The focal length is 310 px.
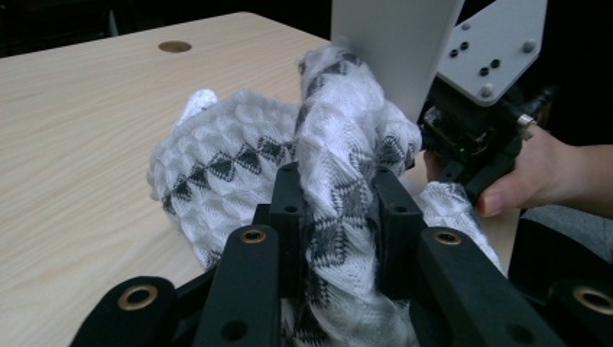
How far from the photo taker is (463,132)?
207mm

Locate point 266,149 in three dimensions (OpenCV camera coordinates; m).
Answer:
(-0.018, -0.011, 0.141)

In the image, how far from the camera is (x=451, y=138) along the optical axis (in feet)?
0.70

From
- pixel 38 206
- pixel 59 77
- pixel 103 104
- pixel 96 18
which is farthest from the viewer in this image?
pixel 96 18

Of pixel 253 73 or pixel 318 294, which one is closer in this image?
pixel 318 294

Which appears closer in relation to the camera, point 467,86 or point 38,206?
point 467,86

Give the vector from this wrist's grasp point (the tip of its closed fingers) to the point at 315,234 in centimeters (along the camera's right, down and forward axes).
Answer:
(-0.7, 0.8, -3.2)

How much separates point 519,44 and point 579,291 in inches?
6.34

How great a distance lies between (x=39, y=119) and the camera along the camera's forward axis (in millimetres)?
315

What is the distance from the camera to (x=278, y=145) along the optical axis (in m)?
0.14

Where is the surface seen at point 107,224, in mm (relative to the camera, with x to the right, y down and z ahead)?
(-149, 39, 234)

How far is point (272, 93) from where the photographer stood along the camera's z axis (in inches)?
16.78

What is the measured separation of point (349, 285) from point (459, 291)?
0.095 ft

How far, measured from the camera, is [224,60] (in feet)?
1.58

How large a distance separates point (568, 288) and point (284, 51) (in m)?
0.55

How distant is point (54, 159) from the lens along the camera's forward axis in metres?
0.28

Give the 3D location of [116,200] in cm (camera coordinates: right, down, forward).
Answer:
(-15.4, 2.2, 25.2)

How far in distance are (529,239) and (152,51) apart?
561 millimetres

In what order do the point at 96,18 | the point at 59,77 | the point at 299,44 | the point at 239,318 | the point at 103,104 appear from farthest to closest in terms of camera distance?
the point at 96,18 → the point at 299,44 → the point at 59,77 → the point at 103,104 → the point at 239,318

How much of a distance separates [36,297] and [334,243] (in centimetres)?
21.0

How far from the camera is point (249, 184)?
13.0 centimetres

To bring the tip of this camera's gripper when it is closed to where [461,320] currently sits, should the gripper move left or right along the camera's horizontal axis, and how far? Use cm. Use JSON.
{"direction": "right", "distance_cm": 1.7}

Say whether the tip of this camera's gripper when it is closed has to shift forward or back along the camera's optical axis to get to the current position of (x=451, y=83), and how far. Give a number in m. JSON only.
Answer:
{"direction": "forward", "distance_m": 0.071}

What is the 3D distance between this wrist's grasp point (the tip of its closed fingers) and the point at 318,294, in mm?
42

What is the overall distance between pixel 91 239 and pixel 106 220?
18 mm

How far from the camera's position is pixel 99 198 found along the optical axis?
9.86 inches
